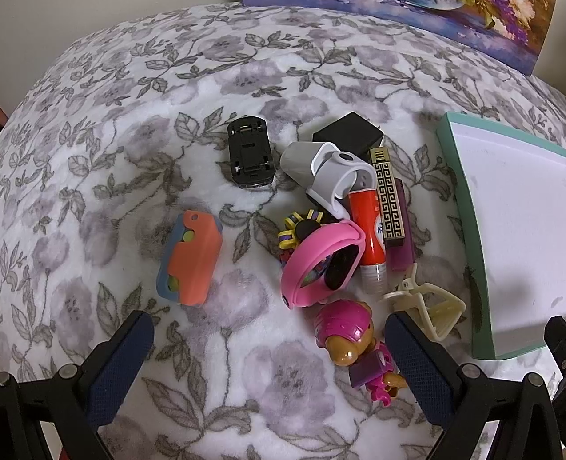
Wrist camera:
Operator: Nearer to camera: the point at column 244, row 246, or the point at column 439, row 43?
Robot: point at column 244, row 246
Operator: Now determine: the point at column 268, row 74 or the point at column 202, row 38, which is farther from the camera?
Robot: point at column 202, row 38
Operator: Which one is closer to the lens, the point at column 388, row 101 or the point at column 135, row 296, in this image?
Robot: point at column 135, row 296
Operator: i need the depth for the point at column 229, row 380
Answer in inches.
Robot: 6.7
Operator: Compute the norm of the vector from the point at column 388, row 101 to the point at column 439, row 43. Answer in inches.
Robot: 9.2
